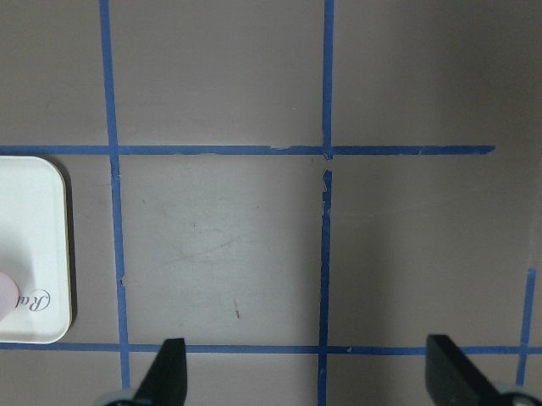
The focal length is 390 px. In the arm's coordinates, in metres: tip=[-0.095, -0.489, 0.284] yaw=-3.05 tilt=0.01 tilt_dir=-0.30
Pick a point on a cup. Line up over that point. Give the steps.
Cup: pixel (8, 288)
Spot straight below the gripper: (288, 226)
Error right in the picture ≈ -0.325 m
Error up in the picture ≈ -0.066 m
Picture right, in the arm's axes = (cos(yaw), sin(yaw)) = (cos(-3.05), sin(-3.05)) = (-0.996, -0.091)
Picture up, in the arm's axes = (-sin(yaw), cos(yaw)) = (0.091, -0.996)
Move = error right · picture right + error up · picture up = -0.325 · (-0.996, -0.091) + (-0.066) · (0.091, -0.996) = (0.318, 0.095) m
Target = tip + move = (-0.095, -0.489) + (0.318, 0.095) = (0.223, -0.394) m
Distance to move = √(0.318² + 0.095²) = 0.332 m
Lined up before moving (within 0.02 m)? 0.332 ≥ 0.02, so no
